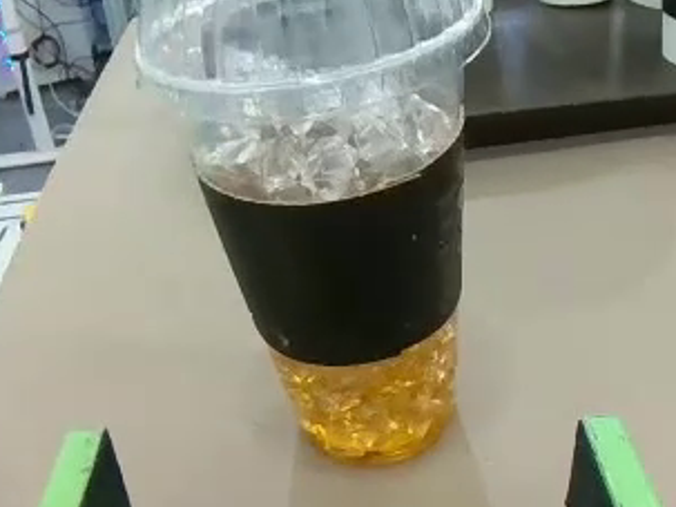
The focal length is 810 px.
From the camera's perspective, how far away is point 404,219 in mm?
201

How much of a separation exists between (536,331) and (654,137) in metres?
0.176

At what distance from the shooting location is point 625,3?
1.905 feet

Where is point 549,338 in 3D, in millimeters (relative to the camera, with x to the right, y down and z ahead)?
(81, 34, 305)

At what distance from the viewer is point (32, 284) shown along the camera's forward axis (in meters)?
0.379

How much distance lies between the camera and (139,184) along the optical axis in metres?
0.447

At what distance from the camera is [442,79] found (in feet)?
0.604

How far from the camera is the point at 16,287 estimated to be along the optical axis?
1.243 ft

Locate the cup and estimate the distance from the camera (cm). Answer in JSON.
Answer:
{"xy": [331, 190], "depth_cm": 19.1}

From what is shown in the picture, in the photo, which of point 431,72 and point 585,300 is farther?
point 585,300

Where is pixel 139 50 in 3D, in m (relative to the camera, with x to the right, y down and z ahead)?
(-0.049, -0.048, 0.188)

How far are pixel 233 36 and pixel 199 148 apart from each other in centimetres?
3.3

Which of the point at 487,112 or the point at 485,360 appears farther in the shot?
the point at 487,112

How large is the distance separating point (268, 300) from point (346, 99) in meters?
0.071

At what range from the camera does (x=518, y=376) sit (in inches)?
11.49

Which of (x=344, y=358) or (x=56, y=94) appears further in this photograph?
(x=56, y=94)

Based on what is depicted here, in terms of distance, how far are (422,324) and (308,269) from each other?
0.042 meters

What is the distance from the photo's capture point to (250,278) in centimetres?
21.9
